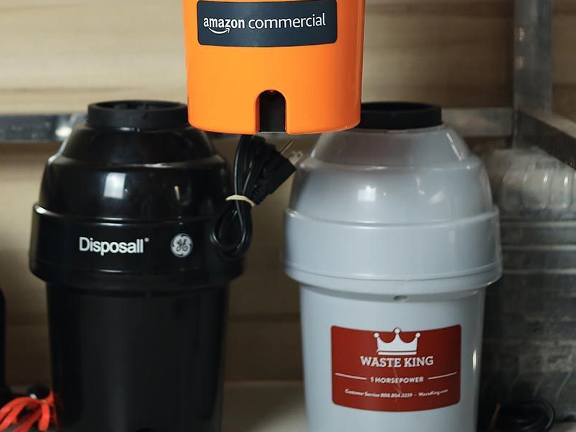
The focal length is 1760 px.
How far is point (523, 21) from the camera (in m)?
2.156
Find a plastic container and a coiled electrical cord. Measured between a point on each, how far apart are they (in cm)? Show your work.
Plastic container: at (542, 282), depth: about 202.0 cm
Coiled electrical cord: at (248, 193), depth: about 192.6 cm
Gap in the image plane: about 36.2 cm
Depth gap = 202.0 - 192.6 = 9.4 cm
Straight-line distance = sqrt(gap in the image plane^2 + depth gap^2) = sqrt(36.2^2 + 9.4^2) = 37.4 cm
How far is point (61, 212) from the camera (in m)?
1.925
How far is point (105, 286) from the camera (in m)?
1.893
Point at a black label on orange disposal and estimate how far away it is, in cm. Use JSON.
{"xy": [267, 23], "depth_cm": 171.3}
